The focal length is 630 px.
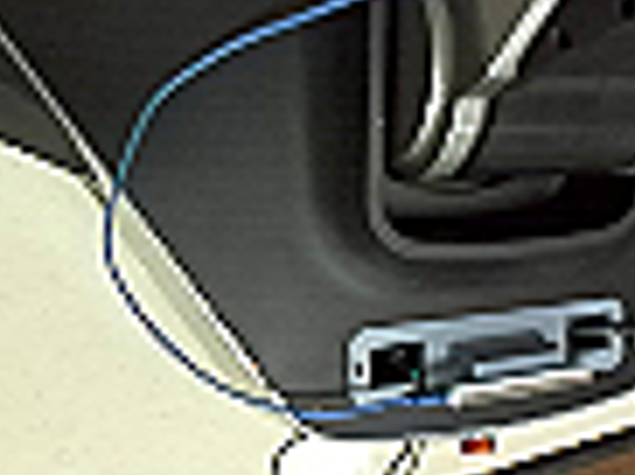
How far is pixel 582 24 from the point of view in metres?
0.295

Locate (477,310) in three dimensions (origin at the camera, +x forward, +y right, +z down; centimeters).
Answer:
(43.9, 11.1, 5.1)

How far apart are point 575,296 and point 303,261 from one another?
0.216 meters

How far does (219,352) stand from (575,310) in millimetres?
263

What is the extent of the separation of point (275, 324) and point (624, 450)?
32.94 inches

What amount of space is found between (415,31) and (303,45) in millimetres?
65

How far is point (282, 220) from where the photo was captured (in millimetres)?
383

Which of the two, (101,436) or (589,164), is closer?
(589,164)

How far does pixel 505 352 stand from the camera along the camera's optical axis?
0.438 meters

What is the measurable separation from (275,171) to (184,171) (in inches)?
2.07

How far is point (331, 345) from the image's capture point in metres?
0.407

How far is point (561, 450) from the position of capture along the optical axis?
95.8cm

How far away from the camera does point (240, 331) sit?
0.388 metres

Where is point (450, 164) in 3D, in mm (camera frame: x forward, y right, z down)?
(347, 72, -40)

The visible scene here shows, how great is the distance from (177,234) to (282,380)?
115 millimetres

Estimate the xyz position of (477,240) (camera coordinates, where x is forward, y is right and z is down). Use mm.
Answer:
(412, 104, 2)

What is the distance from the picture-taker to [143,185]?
0.361 meters

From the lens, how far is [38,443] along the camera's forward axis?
0.718 meters

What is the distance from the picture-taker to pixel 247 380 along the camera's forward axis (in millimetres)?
427

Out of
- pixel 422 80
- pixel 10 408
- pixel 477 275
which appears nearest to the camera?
pixel 422 80

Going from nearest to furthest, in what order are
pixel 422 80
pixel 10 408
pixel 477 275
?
pixel 422 80, pixel 477 275, pixel 10 408

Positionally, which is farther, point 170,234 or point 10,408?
point 10,408
